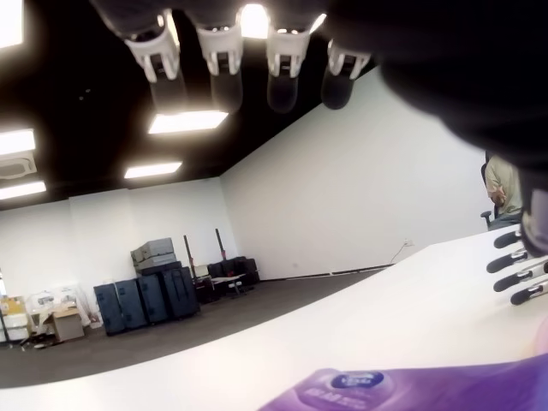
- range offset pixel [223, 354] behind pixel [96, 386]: 83 mm.
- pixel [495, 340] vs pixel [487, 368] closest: Pixel [487, 368].
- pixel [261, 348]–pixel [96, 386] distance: 236 mm.
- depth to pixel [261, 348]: 449 mm.
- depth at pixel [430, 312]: 387 mm.
